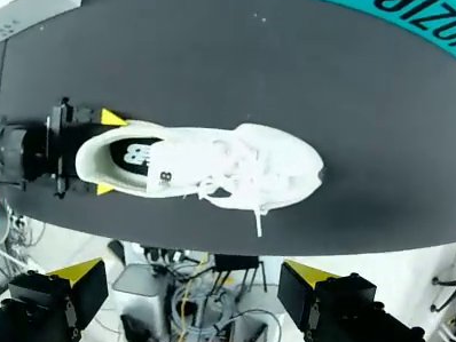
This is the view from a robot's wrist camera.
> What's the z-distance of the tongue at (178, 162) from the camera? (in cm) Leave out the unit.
21.8
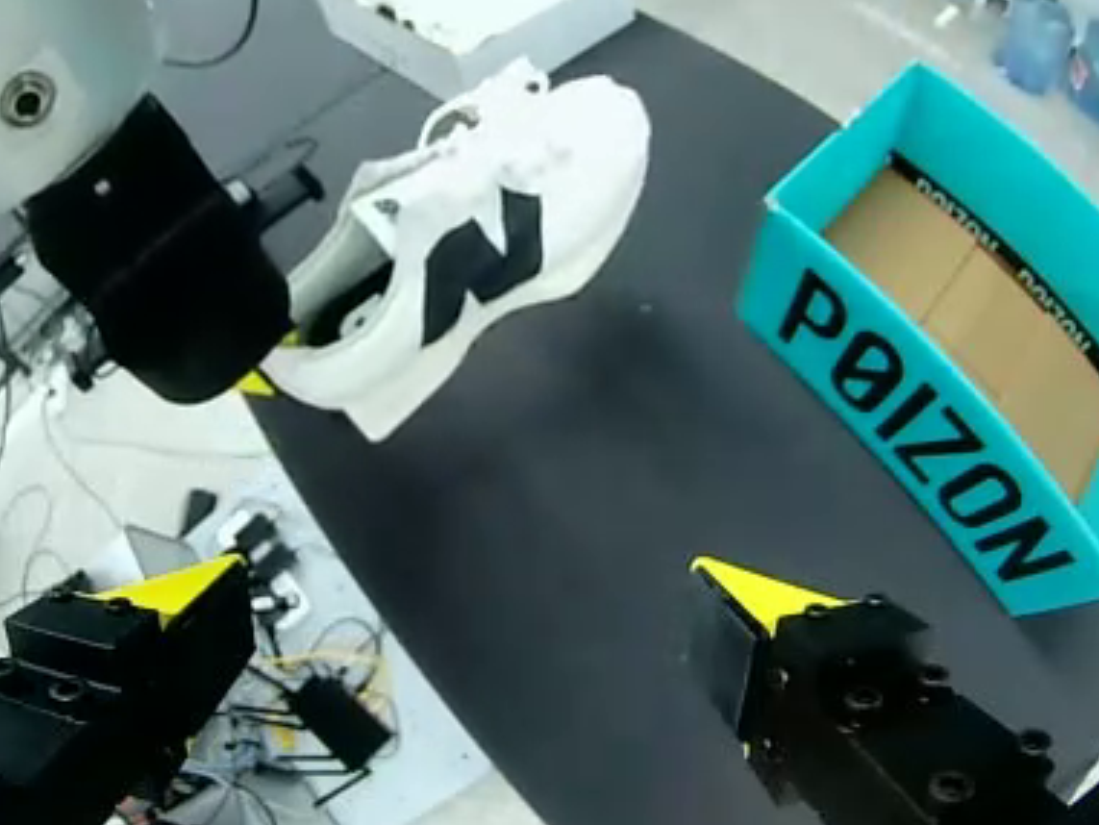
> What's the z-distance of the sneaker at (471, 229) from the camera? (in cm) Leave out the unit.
32.5
